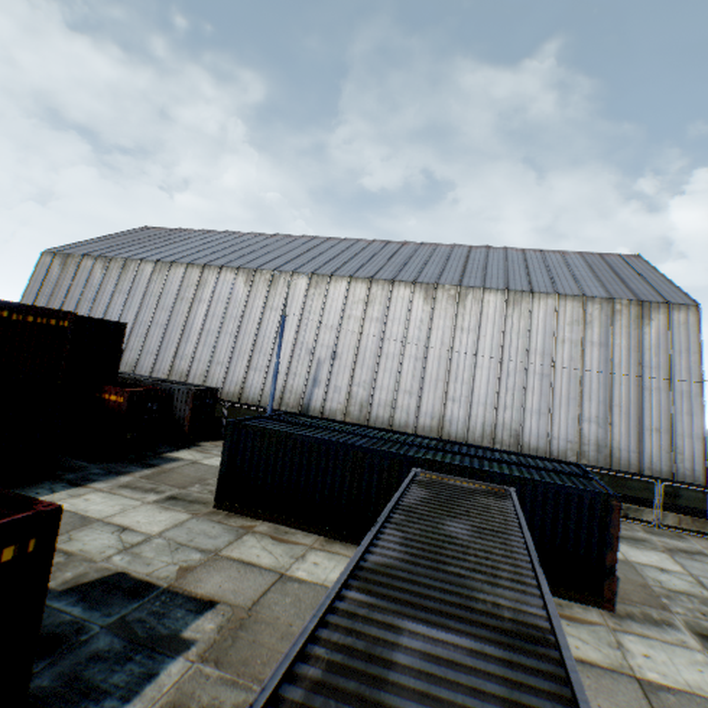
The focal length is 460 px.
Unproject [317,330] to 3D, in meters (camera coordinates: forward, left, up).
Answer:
(30.61, 2.47, 1.68)

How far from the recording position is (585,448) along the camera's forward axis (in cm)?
2551

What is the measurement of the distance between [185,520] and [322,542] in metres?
4.33

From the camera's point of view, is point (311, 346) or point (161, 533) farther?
point (311, 346)

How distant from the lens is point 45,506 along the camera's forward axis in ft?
21.3

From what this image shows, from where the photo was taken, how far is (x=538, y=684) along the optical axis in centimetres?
453

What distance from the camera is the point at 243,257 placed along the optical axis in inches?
1423

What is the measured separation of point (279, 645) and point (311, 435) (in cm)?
684

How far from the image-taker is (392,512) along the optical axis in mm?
9010

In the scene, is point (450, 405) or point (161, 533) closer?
point (161, 533)

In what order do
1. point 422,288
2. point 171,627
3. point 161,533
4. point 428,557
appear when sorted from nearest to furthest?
point 428,557 → point 171,627 → point 161,533 → point 422,288

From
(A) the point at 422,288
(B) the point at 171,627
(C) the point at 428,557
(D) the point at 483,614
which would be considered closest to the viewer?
(D) the point at 483,614

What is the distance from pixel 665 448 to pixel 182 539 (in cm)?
2370

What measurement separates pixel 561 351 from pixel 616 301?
4422mm

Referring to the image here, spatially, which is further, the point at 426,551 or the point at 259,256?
the point at 259,256

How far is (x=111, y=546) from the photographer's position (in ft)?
40.3

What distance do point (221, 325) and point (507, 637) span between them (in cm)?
2975

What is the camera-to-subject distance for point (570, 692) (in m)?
4.49

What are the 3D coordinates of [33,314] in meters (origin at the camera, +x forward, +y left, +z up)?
(15.26, 10.85, 1.38)

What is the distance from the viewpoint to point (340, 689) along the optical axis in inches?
159

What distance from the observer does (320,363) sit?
3005cm

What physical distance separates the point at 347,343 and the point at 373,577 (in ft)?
79.2

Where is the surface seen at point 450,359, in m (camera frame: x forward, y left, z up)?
(28.30, -5.79, -0.20)
